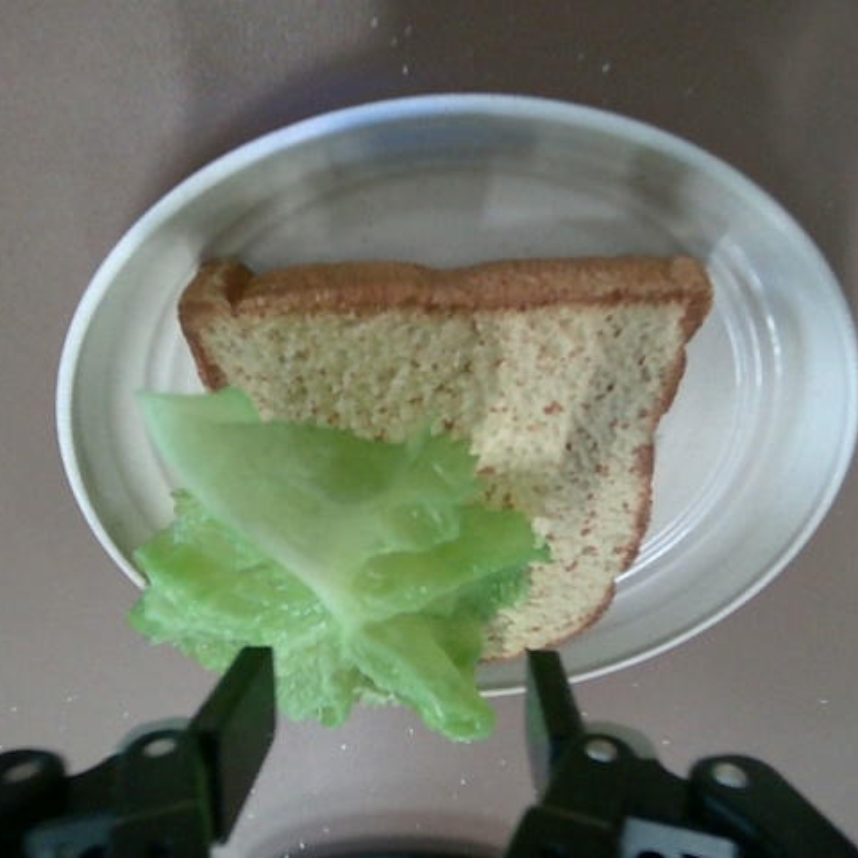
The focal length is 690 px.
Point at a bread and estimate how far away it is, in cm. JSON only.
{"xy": [546, 361], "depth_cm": 16.2}
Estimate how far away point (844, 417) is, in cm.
16.8
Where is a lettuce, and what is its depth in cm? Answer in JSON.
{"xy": [347, 553], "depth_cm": 16.0}
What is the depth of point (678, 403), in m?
0.187
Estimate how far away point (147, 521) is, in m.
0.197
